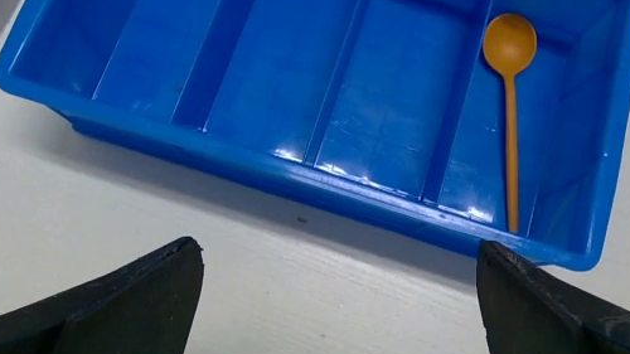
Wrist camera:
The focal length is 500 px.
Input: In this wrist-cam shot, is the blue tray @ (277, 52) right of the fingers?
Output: nope
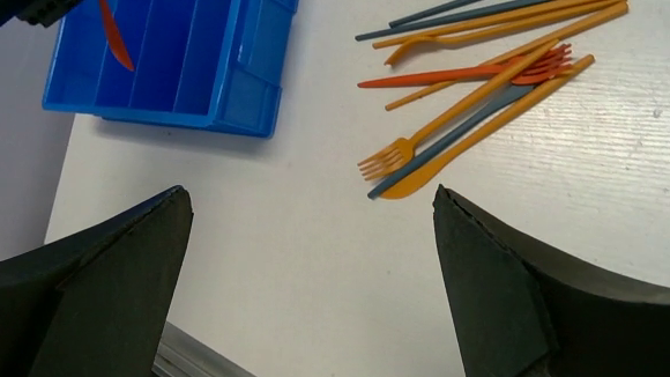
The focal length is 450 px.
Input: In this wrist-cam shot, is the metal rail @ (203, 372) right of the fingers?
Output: nope
